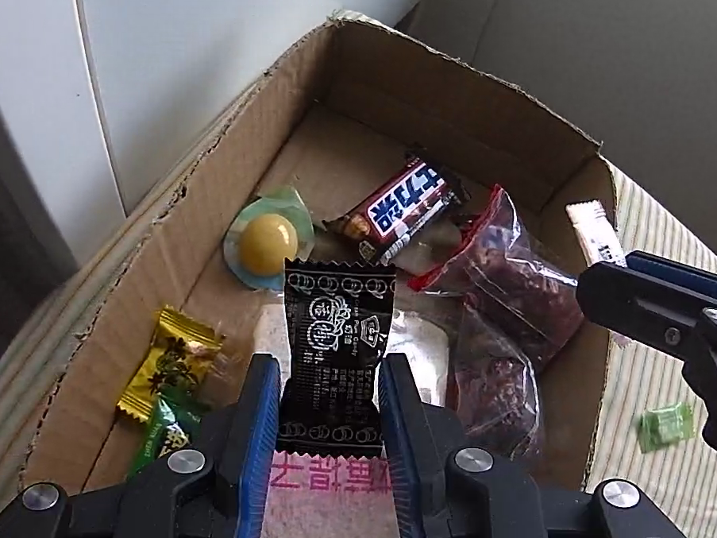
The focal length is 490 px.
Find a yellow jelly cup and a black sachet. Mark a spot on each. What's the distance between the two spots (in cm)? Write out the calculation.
Yellow jelly cup: at (267, 244), depth ~ 20.7 cm
Black sachet: at (333, 341), depth ~ 11.6 cm
Difference across the image ~ 3.6 cm
Depth difference = 20.7 - 11.6 = 9.1 cm
Total distance = sqrt(difference across the image**2 + depth difference**2) = sqrt(3.6**2 + 9.1**2) = 9.8 cm
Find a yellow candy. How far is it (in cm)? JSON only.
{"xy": [172, 362], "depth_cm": 17.7}
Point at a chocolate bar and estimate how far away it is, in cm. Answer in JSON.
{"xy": [402, 210], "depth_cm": 22.1}
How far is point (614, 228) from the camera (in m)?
0.20
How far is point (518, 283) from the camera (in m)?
0.18
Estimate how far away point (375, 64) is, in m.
0.24
